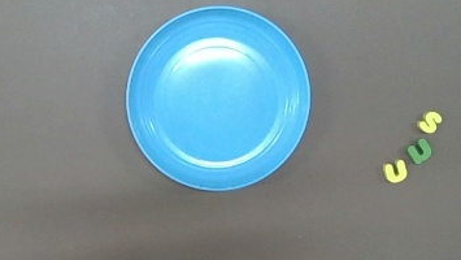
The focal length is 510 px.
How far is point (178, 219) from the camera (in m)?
0.59
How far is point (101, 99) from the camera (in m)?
0.56
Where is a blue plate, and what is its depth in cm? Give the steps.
Location: (217, 87)
Endpoints: (218, 7), (218, 190)
Span in the image = 190 - 7 = 183 px
Real span: about 19.7 cm
Distance from the camera = focal length * real span / span in the image = 510 * 19.7 / 183 = 54.9 cm
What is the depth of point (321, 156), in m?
0.58
